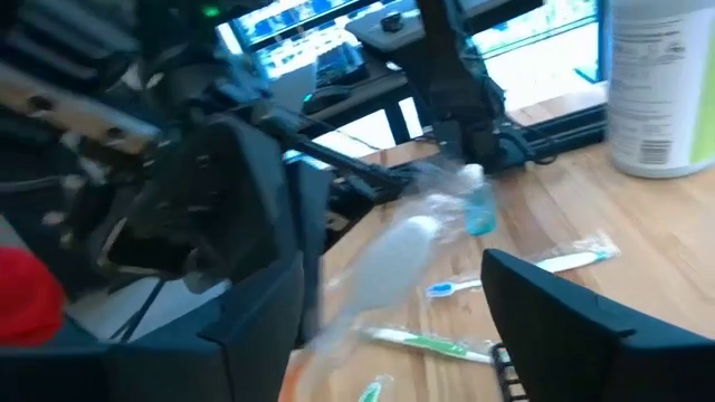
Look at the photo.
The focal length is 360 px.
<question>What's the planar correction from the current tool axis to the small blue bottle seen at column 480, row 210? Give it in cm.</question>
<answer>right 12.9, then down 11.0</answer>
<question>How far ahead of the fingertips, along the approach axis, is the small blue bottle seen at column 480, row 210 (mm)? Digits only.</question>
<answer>311</answer>
